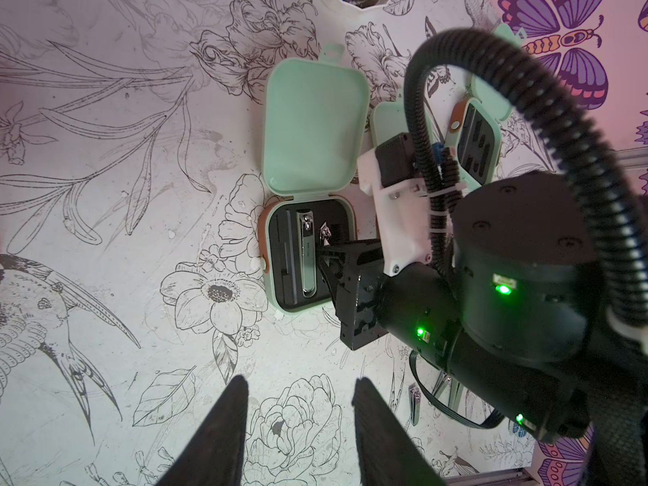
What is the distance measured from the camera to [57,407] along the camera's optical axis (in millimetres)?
187

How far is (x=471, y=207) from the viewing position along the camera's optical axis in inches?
5.32

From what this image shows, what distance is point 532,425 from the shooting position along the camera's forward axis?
14.6cm

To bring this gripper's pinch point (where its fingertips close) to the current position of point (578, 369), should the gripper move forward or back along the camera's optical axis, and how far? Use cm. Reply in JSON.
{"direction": "forward", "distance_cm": 2.3}

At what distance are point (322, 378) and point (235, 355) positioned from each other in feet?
0.367

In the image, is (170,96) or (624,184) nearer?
(624,184)

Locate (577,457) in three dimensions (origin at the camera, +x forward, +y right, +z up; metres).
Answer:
(0.631, 0.536, -0.426)

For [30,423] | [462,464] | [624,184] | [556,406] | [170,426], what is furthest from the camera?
[462,464]

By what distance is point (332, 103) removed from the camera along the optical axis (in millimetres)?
247

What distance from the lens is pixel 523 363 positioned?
0.128 m

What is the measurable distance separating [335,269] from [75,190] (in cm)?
22.2

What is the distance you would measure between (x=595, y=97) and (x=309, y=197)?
0.665 metres

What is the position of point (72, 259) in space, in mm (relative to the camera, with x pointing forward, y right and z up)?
(188, -187, -12)

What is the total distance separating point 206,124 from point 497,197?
225mm

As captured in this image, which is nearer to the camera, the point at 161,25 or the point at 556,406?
the point at 556,406

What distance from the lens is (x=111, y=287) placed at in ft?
0.663

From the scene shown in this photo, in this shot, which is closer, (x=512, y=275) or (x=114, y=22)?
(x=512, y=275)

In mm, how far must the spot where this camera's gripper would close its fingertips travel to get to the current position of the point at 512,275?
86

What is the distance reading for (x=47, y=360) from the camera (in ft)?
0.600

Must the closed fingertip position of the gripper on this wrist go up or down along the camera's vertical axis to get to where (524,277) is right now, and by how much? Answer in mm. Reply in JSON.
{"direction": "up", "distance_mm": 37}

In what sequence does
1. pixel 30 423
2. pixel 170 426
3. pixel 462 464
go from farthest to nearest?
1. pixel 462 464
2. pixel 170 426
3. pixel 30 423

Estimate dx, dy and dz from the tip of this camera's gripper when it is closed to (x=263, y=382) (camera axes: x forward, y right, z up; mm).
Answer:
(182, -56, -86)

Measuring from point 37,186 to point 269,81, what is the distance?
0.181m

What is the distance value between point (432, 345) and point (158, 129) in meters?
0.256

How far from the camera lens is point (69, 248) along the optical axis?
18.6 cm

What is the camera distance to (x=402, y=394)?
15.59 inches

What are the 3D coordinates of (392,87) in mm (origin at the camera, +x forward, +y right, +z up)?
(353, 85, 186)
